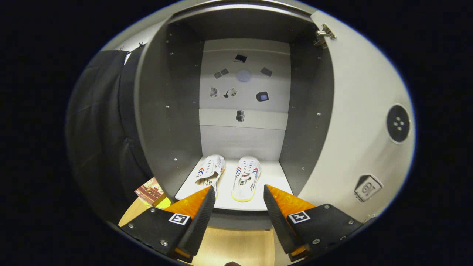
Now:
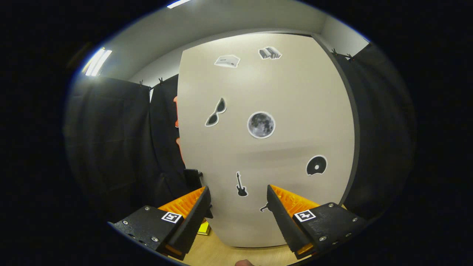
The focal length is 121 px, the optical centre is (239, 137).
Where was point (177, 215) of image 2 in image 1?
on the gripper
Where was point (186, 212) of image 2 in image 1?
on the gripper
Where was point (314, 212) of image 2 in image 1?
on the gripper
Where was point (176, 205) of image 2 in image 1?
on the gripper
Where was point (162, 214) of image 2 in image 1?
on the gripper
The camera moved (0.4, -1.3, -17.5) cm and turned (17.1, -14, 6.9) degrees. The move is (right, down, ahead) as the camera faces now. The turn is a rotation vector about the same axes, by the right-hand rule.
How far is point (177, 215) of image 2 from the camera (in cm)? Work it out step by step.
In image 1: it moves with the camera, so can't triangulate
Estimated depth ≈ 7.1 cm
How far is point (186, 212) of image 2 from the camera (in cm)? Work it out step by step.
In image 1: it moves with the camera, so can't triangulate
Estimated depth ≈ 8.6 cm
